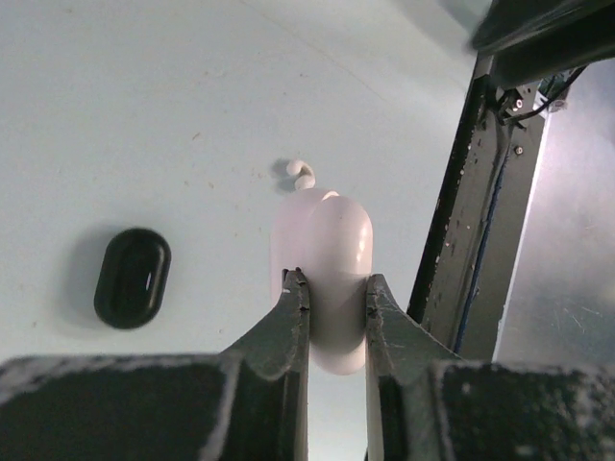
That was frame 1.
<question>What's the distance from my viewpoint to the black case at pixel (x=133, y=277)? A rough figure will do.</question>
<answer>It's 11 inches away.</answer>
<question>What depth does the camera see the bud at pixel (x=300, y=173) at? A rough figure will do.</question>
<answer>Looks like 14 inches.</answer>
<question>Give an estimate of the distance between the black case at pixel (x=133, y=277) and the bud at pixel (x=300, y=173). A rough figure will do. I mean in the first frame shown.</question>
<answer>Roughly 6 inches in a straight line.</answer>
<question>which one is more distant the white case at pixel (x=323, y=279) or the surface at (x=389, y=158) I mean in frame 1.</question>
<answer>My answer is the surface at (x=389, y=158).</answer>
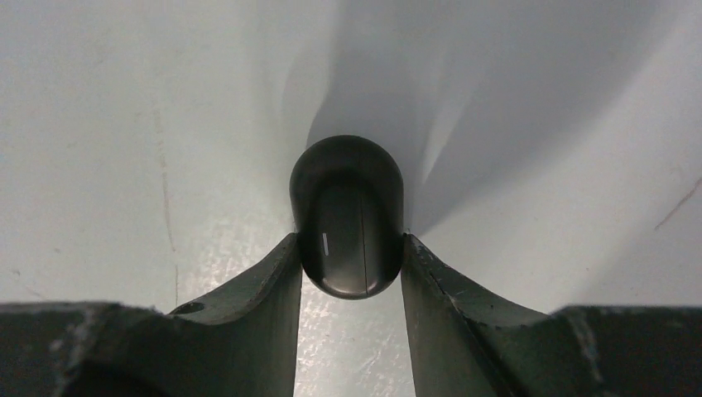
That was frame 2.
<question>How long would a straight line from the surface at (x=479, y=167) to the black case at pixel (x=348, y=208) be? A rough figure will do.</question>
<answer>I'd say 2 inches.</answer>
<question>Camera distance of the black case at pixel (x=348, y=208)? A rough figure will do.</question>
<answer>About 5 inches from the camera.</answer>
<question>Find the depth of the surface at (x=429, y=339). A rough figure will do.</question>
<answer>Approximately 4 inches.</answer>
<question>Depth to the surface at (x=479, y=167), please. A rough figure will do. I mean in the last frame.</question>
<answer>It's about 5 inches away.</answer>
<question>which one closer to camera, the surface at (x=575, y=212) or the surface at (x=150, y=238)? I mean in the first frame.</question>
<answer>the surface at (x=150, y=238)</answer>
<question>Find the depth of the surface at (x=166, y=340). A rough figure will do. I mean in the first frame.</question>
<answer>I'd say 12 inches.</answer>
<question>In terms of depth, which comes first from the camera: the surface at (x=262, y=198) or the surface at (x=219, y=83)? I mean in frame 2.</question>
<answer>Going with the surface at (x=219, y=83).</answer>
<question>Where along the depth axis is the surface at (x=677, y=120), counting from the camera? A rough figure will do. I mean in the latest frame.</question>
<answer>Roughly 5 inches from the viewpoint.</answer>
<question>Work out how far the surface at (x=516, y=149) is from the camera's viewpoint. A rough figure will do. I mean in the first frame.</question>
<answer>The surface at (x=516, y=149) sits about 19 inches away.</answer>
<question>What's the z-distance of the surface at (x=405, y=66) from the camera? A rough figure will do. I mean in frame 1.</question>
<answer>Around 16 inches.</answer>
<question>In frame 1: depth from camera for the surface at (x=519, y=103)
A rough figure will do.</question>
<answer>The camera is 19 inches from the surface at (x=519, y=103).</answer>
